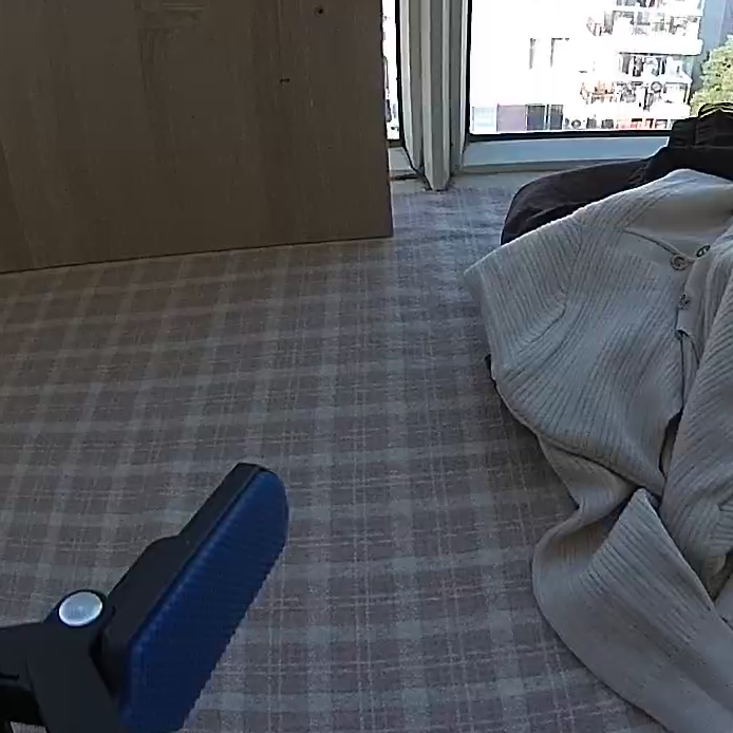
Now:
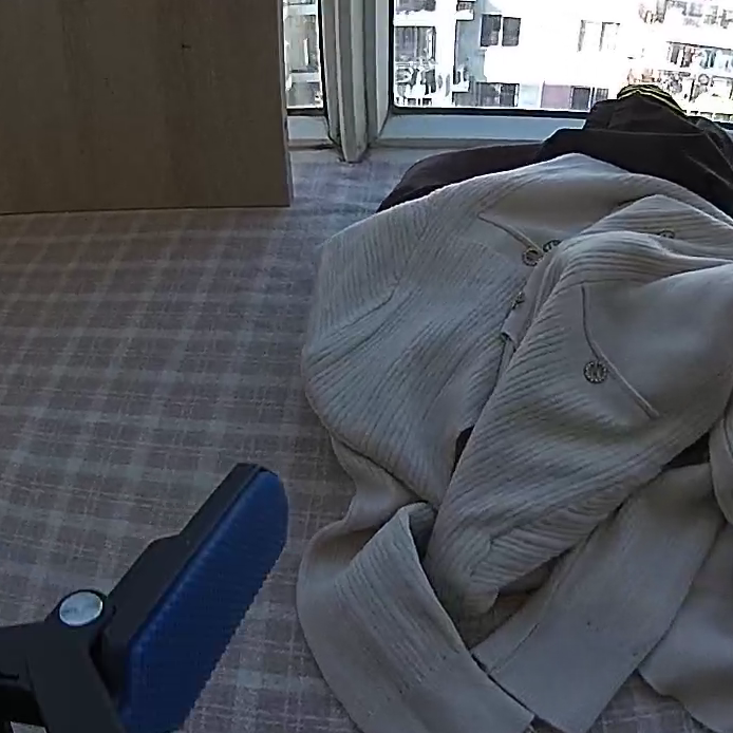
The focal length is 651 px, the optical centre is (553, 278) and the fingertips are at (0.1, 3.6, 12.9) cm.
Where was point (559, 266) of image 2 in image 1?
[724, 267]
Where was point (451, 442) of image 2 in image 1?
[659, 431]
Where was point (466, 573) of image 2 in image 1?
[706, 538]
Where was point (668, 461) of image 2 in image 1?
out of view
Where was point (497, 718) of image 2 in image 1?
out of view
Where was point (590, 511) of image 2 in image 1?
out of view
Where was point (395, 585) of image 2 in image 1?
[654, 561]
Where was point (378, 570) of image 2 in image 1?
[635, 551]
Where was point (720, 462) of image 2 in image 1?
out of view
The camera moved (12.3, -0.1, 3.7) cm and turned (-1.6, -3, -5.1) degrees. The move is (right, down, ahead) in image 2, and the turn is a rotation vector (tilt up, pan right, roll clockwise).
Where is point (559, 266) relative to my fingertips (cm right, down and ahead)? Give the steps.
In image 1: (724, 267)
Lens distortion: small
Without the rotation = (724, 267) rotated by (1.6, 3, 5.1) degrees = (762, 266)
Disparity in x = 762 - 559 = 203 px
Pixels from centre = 762 - 553 = 209 px
Depth = (focal length × move right - pixels from centre × move ahead) / disparity = (651 × 12.3 - 209 × 3.7) / 203 = (8007.3 - 773.3) / 203 = 7234 / 203 = 35.6 cm
Right of the camera = (x - centre x) × depth / focal length = (559 - 553) × 35.6 / 651 = 0.3 cm
Down from the camera = (y - centre y) × depth / focal length = (266 - 278) × 35.6 / 651 = -0.7 cm
From the fingertips = (right, down, depth) - fingertips = (0.3, -0.7, 35.6) - (0.1, 3.6, 12.9) = (0.2, -4.3, 22.7) cm
Would closing now pinch that exact spot? no
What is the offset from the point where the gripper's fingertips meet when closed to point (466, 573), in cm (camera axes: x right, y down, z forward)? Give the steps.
In image 1: (706, 538)
Lens distortion: too large to triangulate
Depth ≈ 27.2 cm
Right of the camera ≈ -3.9 cm
Down from the camera ≈ 13.4 cm
From the fingertips = (right, down, depth) - fingertips = (-3.9, 13.4, 27.2) - (0.1, 3.6, 12.9) = (-4.0, 9.8, 14.3) cm
Would closing now pinch that exact spot? no
